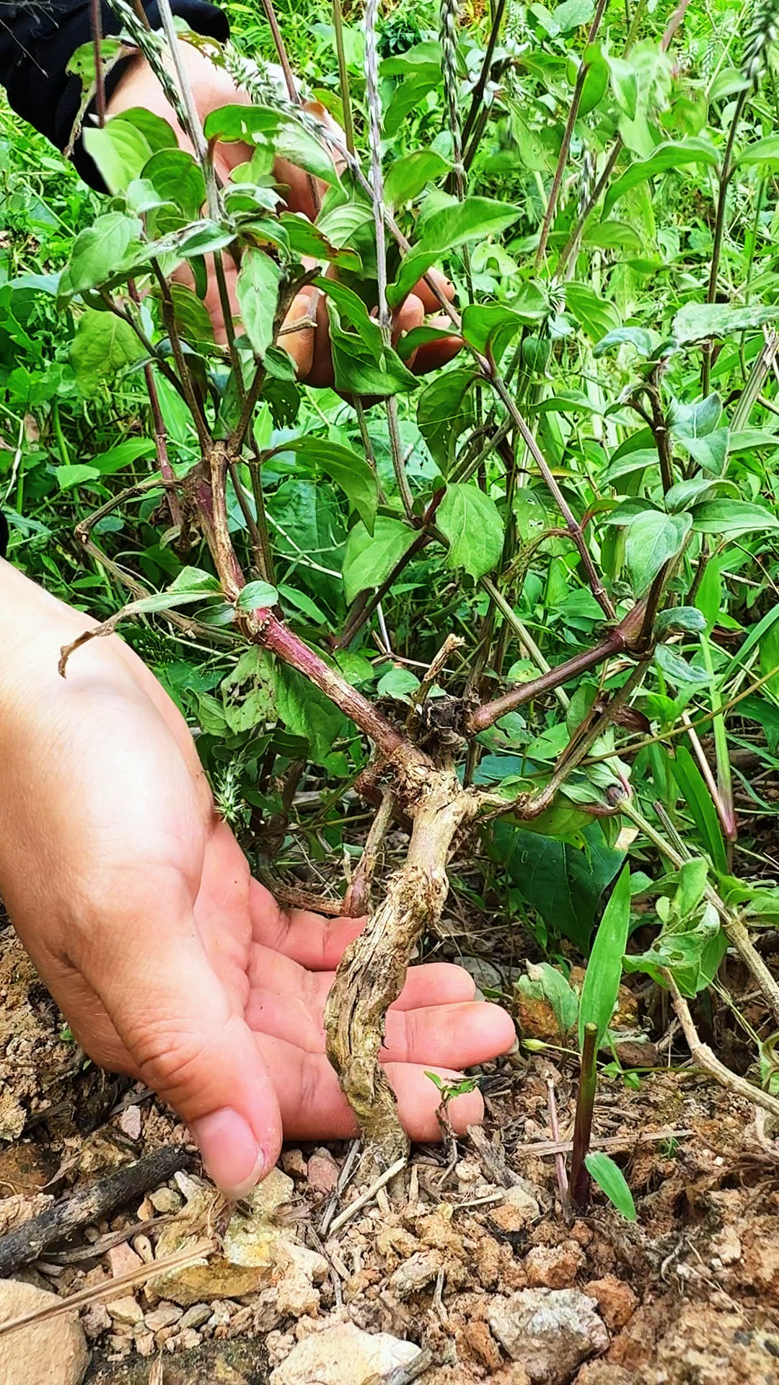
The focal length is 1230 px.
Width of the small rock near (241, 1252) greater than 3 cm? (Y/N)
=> Y.
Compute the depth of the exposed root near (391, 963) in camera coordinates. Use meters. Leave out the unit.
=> 0.394
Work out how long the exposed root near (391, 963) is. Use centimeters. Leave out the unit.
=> 12.8
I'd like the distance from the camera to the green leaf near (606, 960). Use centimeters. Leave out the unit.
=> 37.6
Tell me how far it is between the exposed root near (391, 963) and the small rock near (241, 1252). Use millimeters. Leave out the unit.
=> 99
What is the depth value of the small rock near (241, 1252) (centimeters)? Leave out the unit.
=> 38.0
